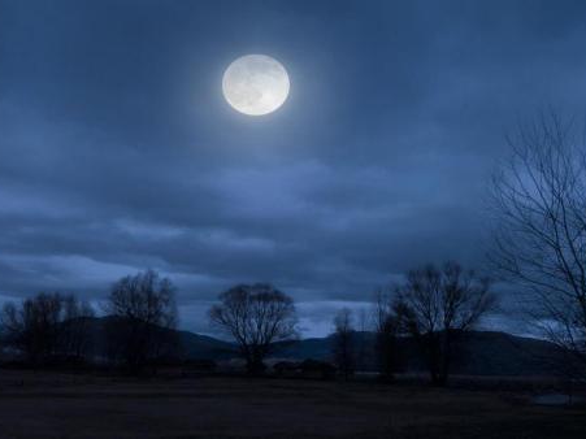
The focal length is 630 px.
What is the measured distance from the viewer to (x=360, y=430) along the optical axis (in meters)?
26.9

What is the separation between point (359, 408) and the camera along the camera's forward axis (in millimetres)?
42119

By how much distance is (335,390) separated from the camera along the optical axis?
65421mm

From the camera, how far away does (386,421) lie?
31.9 m

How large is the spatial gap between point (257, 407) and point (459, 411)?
1313cm

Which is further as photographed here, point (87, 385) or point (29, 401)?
point (87, 385)

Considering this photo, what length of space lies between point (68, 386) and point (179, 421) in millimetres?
32214

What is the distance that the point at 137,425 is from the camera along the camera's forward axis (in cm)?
2753

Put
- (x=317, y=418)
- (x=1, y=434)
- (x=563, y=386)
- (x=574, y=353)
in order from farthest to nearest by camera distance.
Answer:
(x=317, y=418)
(x=1, y=434)
(x=563, y=386)
(x=574, y=353)

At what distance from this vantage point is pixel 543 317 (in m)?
10.0

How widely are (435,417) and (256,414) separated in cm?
988

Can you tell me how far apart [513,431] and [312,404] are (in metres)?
20.9

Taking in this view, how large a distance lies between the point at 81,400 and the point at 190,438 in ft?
69.4

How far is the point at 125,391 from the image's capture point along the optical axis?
51486mm

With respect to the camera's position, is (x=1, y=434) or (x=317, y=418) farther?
(x=317, y=418)

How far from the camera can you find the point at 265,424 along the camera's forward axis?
29.7m

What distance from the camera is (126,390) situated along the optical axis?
176 feet

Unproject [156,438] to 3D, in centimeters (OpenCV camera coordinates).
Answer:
(-501, 803, 2302)

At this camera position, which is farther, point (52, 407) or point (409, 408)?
point (409, 408)

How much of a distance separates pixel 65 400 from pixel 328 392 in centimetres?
2697

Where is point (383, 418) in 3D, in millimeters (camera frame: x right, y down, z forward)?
(4798, 10557, 33723)

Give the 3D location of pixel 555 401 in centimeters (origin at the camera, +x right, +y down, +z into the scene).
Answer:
(2104, 1466, 5171)

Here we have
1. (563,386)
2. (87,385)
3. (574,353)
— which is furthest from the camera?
(87,385)
